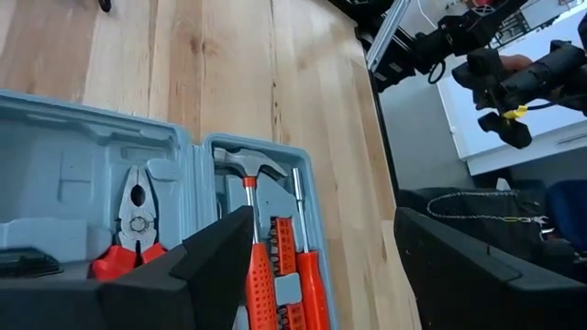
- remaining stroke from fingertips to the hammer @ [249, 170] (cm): 14.6
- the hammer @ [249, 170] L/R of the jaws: left
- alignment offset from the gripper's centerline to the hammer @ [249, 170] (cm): left by 5.1, down by 3.5
